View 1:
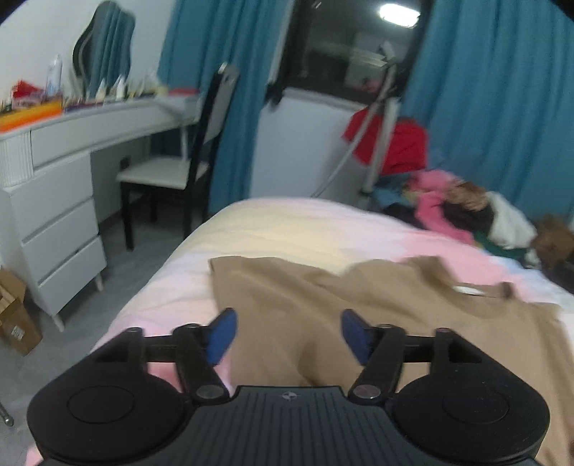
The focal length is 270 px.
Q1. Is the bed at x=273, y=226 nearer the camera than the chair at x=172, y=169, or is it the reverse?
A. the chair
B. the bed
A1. B. the bed

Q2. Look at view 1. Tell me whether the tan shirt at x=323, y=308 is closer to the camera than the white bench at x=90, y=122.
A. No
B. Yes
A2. B. Yes

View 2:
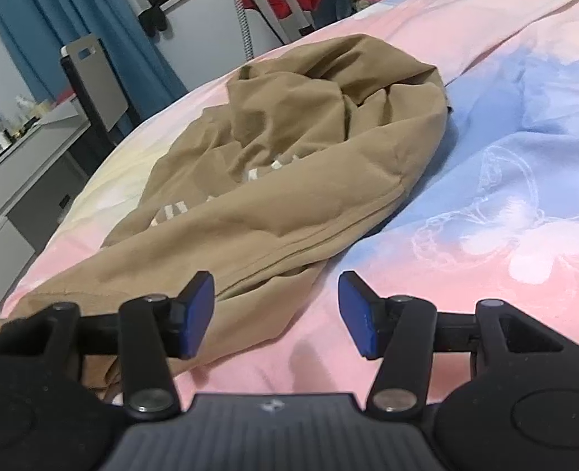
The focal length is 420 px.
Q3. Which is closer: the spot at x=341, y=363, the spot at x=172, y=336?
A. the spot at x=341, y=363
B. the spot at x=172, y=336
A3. B. the spot at x=172, y=336

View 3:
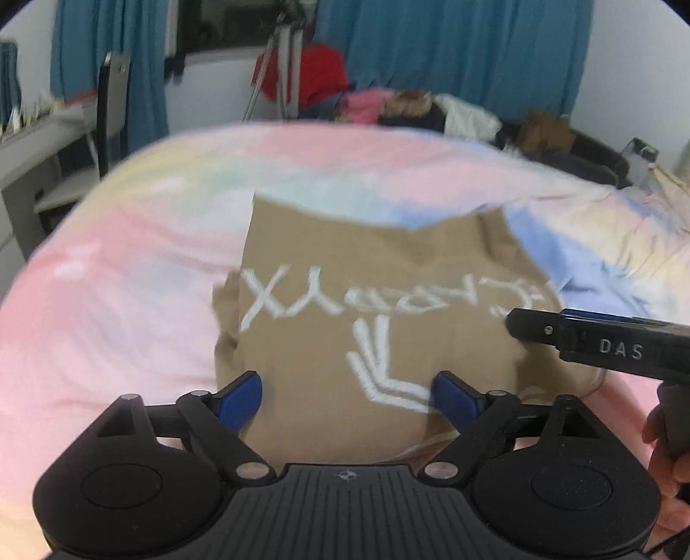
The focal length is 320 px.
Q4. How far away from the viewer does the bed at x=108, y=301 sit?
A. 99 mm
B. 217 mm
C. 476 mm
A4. B. 217 mm

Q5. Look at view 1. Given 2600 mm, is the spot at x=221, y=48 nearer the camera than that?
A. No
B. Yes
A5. B. Yes

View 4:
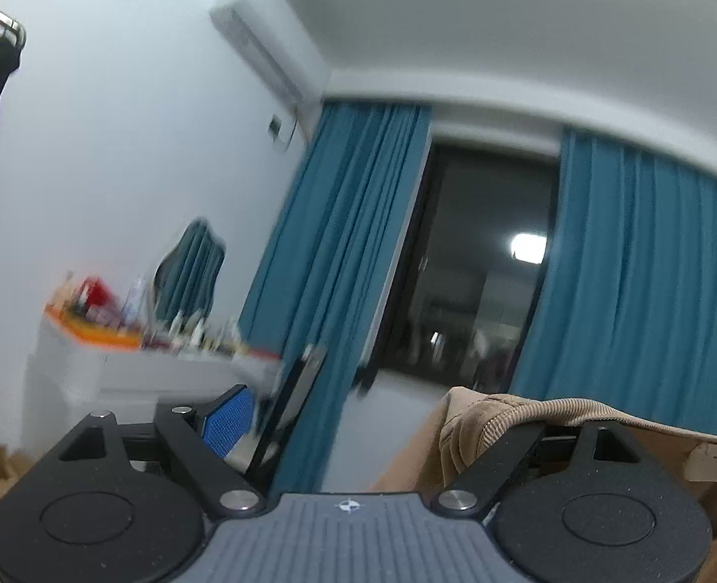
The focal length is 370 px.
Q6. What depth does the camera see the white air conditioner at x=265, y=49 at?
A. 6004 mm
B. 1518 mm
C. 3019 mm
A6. B. 1518 mm

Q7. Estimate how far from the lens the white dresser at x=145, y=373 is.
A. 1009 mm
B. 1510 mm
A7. A. 1009 mm

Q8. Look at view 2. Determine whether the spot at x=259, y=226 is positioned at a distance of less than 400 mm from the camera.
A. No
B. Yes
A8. B. Yes

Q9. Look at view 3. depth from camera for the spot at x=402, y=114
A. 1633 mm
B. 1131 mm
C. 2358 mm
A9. B. 1131 mm

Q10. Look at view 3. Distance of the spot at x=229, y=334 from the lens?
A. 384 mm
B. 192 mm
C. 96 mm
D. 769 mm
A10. B. 192 mm

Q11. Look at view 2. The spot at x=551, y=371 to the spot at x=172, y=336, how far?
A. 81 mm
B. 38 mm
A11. A. 81 mm

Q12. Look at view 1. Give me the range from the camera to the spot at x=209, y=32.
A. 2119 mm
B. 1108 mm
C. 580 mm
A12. B. 1108 mm

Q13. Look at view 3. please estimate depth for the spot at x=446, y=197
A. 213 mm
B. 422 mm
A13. B. 422 mm

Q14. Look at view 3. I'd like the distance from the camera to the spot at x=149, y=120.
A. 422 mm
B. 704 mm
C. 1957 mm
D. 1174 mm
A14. D. 1174 mm

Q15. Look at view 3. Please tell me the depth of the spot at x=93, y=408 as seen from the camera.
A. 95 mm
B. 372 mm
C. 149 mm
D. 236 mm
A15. C. 149 mm

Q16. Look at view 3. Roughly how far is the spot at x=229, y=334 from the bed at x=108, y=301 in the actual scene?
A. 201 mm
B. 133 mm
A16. B. 133 mm

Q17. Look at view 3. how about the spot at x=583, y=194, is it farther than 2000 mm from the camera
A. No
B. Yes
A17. A. No

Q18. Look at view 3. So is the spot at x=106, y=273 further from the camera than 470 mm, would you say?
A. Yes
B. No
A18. B. No

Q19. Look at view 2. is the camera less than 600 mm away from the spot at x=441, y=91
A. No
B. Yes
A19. B. Yes

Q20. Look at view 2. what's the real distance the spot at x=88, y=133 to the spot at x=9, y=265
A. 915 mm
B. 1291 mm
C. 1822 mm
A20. A. 915 mm

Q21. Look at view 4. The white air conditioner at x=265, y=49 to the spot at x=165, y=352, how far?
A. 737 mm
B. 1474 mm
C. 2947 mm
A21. B. 1474 mm

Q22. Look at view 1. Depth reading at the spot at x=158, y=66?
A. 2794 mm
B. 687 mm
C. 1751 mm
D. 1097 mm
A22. D. 1097 mm

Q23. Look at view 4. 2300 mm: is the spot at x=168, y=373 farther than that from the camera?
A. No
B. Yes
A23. A. No

